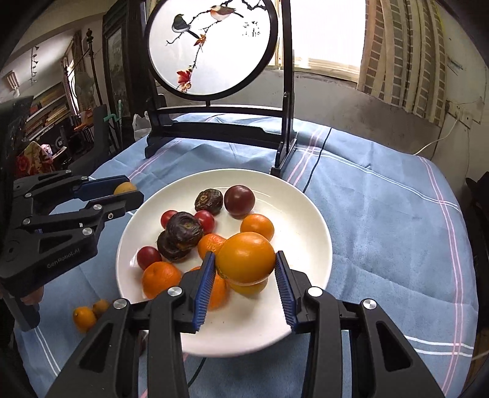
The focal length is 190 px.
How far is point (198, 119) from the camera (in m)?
0.557
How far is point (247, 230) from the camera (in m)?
0.209
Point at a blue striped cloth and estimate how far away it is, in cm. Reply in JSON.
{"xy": [381, 214], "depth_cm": 24.9}
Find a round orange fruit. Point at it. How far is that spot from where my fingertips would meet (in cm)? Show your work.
Where the fingertips would meet: at (247, 260), depth ≈ 12.9 cm
Round orange fruit: at (245, 260), depth ≈ 10.7 cm
Forward = object depth - fingertip depth = 10.7 - 12.9 = -2.2 cm
Right of the fingertips ≈ -0.1 cm
Down from the fingertips ≈ -0.6 cm
Distance = sqrt(forward^2 + right^2 + down^2) = sqrt((-2.2)^2 + (-0.1)^2 + (-0.6)^2) = 2.3 cm
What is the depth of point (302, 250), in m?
0.209
